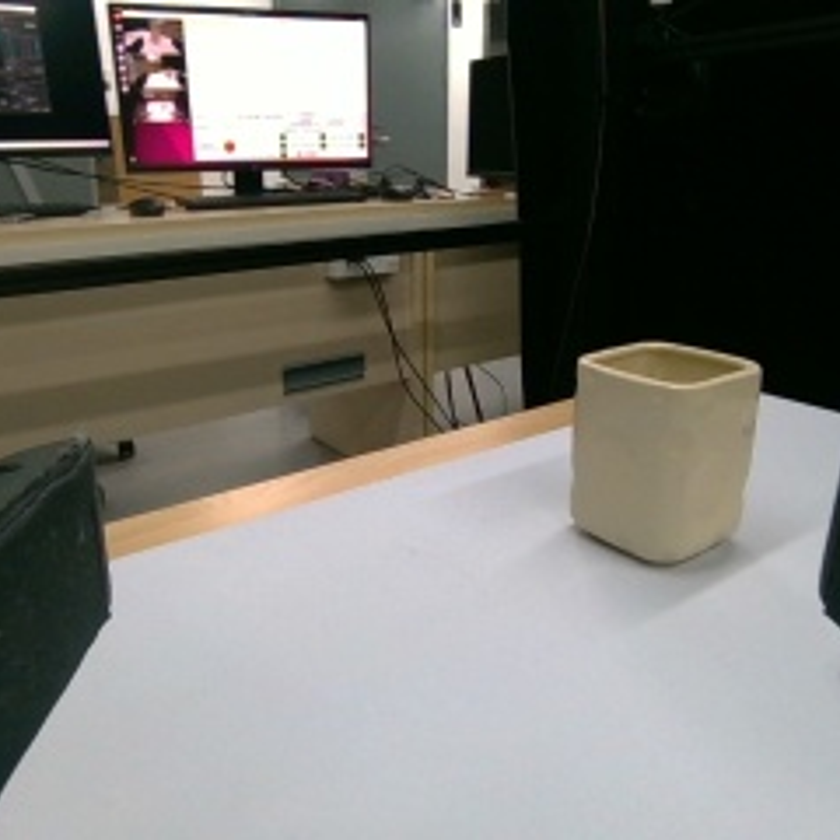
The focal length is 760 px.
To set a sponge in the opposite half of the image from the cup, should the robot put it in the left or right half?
Left
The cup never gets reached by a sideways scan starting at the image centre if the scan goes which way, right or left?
Left
